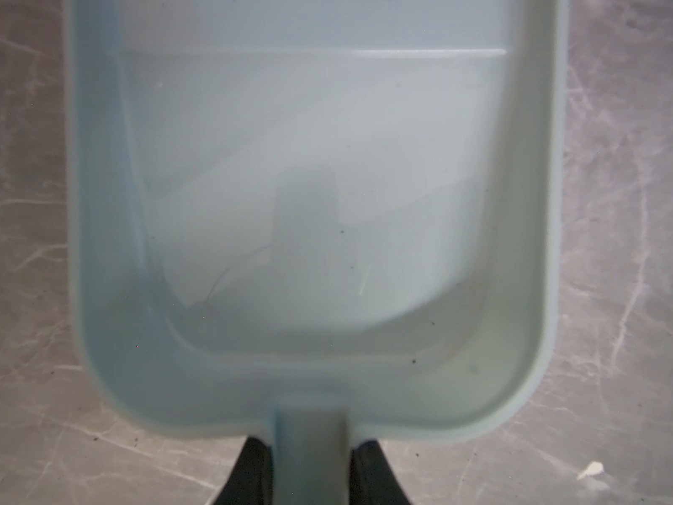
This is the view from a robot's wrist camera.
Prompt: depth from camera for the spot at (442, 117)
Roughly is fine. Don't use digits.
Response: One hundred six millimetres.

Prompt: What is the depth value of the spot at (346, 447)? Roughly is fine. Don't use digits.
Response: Eighty-three millimetres.

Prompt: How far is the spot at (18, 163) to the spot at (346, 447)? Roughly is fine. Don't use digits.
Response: One hundred fifty millimetres.

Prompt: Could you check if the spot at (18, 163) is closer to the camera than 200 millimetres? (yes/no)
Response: Yes.

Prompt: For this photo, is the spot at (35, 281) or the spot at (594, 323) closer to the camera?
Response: The spot at (35, 281).

